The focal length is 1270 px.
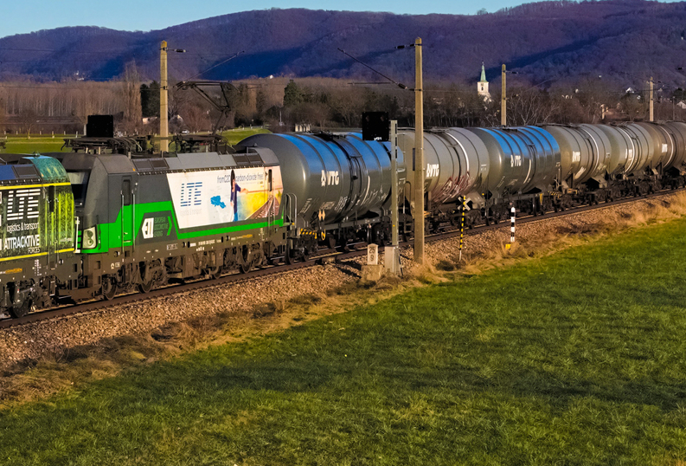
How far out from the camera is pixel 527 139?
2294 inches

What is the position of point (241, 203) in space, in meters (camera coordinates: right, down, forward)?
(-3.06, -0.90, 38.19)

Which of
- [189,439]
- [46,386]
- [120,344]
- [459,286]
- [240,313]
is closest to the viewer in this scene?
[189,439]

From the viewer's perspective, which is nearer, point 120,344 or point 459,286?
point 120,344

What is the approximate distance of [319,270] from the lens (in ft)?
130

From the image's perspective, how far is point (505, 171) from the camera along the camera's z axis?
2173 inches

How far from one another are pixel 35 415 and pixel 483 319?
14.8m

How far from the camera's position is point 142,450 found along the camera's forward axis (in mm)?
18291

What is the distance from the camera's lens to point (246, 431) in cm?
1966

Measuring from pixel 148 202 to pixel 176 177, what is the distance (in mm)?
1486

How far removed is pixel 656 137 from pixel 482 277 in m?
37.1

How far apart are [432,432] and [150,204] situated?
15341 mm

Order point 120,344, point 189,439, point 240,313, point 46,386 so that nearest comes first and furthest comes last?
point 189,439 < point 46,386 < point 120,344 < point 240,313

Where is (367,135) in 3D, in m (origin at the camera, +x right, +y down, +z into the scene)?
(0.76, -3.20, 42.16)

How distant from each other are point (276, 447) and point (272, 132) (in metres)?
23.4

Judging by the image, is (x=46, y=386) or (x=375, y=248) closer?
(x=46, y=386)

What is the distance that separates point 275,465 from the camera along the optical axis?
1780cm

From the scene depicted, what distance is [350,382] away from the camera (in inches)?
942

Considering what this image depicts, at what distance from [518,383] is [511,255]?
2288cm

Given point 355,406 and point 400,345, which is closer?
point 355,406

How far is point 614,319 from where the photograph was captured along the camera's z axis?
108ft

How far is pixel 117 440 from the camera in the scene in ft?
61.9

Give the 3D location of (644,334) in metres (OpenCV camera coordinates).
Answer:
(6.90, 2.35, 30.62)
